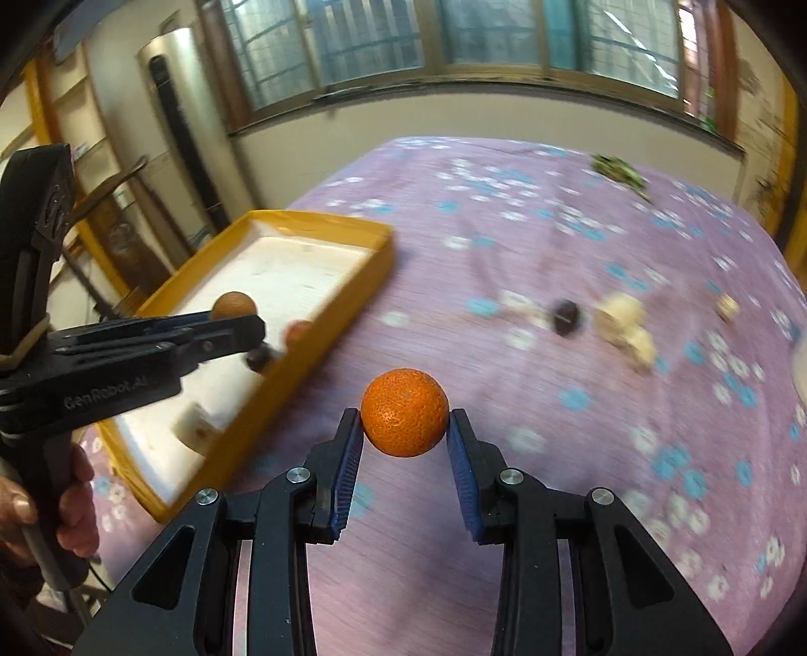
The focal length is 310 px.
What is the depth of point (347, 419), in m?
0.11
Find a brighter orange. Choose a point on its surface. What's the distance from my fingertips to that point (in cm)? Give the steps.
Where the fingertips would meet: at (403, 422), depth ≈ 12.9 cm
Brighter orange: at (404, 406), depth ≈ 10.8 cm
Ahead = object depth - fingertip depth = 10.8 - 12.9 = -2.1 cm
Right of the fingertips ≈ 0.0 cm
Down from the fingertips ≈ -1.2 cm
Total distance = √(ahead² + right² + down²) = √((-2.1)² + 0.0² + (-1.2)²) = 2.4 cm
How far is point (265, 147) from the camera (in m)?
1.49
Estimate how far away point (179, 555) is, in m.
0.04
